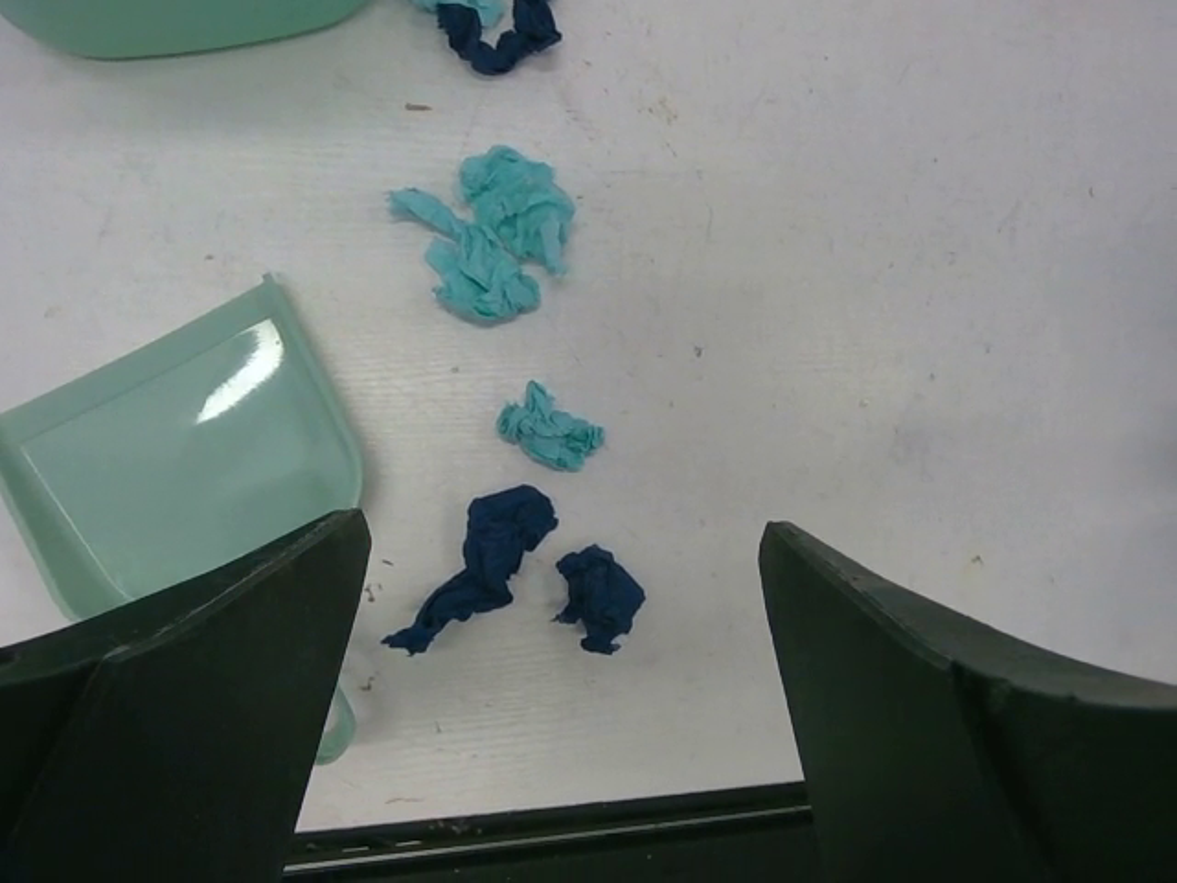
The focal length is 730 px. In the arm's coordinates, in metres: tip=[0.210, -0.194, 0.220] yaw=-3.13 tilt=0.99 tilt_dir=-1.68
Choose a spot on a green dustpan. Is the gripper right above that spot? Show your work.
Green dustpan: at (186, 455)
Going straight down, the gripper lands at: (504, 524)
Offset right in the picture ≈ -0.147 m
Offset up in the picture ≈ 0.030 m
Picture right, in the arm's axes = (cos(yaw), sin(yaw)) = (cos(-3.13), sin(-3.13)) = (-1.000, -0.012)
Picture up, in the arm's axes = (-sin(yaw), cos(yaw)) = (0.012, -1.000)
Move = offset right · picture right + offset up · picture up = -0.147 · (-1.000, -0.012) + 0.030 · (0.012, -1.000) = (0.147, -0.028) m
New position = tip + move = (0.210, -0.194) + (0.147, -0.028) = (0.357, -0.222) m
Length of the move = √(0.147² + (-0.028)²) = 0.150 m
Lined up (within 0.02 m)? 0.150 ≥ 0.02, so no
